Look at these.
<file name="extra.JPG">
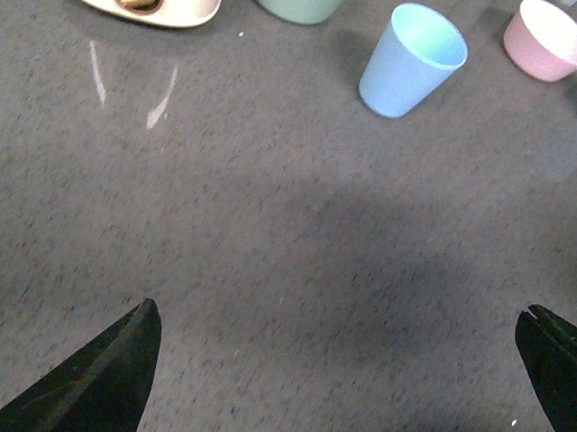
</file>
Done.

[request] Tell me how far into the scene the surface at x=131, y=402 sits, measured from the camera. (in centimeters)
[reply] 8.7 cm.
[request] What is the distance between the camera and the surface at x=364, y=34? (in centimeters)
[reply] 50.0 cm.
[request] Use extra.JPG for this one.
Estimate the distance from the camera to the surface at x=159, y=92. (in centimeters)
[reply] 36.1 cm.
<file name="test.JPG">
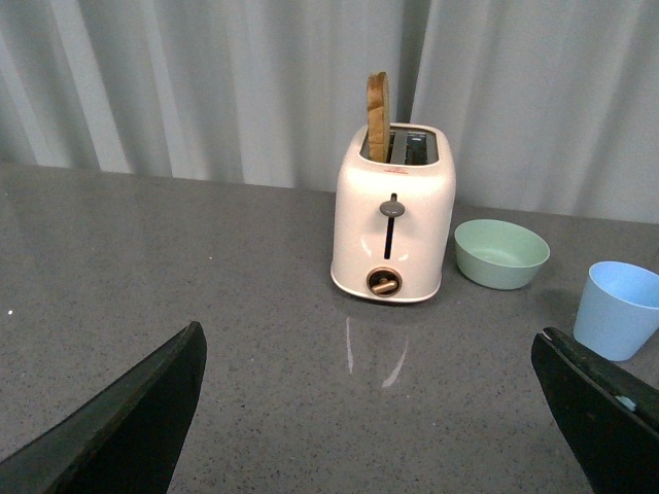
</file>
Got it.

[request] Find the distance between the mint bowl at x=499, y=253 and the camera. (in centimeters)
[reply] 59.3 cm.
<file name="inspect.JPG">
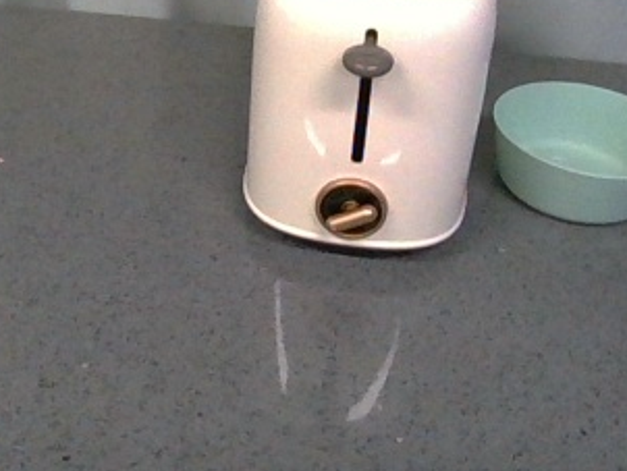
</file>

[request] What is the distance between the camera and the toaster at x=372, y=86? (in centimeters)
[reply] 41.1 cm.
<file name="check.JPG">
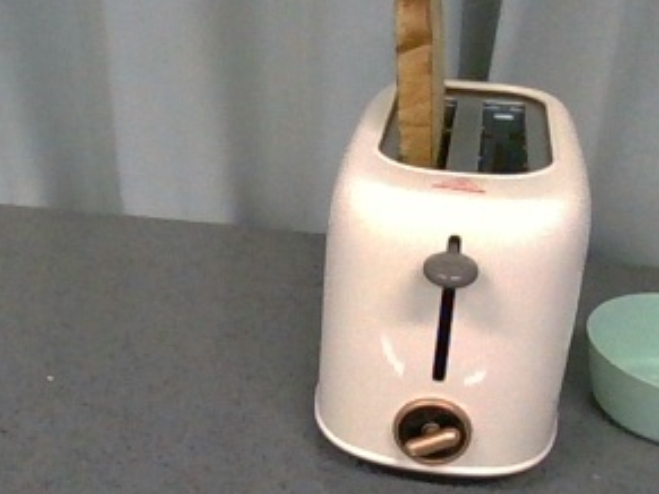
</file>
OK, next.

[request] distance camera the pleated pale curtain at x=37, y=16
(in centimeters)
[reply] 74.3 cm.
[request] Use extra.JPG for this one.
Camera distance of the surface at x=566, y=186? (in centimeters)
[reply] 48.0 cm.
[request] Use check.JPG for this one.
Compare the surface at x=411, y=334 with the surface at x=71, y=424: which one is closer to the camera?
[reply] The surface at x=411, y=334.
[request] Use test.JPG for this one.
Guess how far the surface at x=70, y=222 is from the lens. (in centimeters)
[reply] 65.0 cm.
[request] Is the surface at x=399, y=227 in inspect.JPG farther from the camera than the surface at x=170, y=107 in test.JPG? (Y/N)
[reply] N.
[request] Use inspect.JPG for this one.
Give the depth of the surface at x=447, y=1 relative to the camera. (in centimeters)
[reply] 40.7 cm.
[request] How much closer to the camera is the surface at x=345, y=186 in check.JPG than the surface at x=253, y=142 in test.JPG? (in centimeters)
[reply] 31.0 cm.
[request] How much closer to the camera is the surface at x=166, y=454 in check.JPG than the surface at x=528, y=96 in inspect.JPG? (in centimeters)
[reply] 11.0 cm.
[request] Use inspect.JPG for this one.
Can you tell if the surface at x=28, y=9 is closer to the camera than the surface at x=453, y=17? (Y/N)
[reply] N.
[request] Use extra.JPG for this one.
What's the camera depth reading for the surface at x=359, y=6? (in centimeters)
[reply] 52.4 cm.
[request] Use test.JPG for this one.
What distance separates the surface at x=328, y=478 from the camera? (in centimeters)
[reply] 31.1 cm.
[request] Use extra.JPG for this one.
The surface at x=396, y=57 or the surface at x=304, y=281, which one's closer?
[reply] The surface at x=304, y=281.
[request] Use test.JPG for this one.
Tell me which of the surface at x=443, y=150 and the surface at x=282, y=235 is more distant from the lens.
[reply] The surface at x=282, y=235.
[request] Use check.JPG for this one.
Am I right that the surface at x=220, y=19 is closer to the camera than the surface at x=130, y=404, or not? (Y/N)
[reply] N.
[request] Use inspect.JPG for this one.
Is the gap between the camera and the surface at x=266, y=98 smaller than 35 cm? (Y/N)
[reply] N.
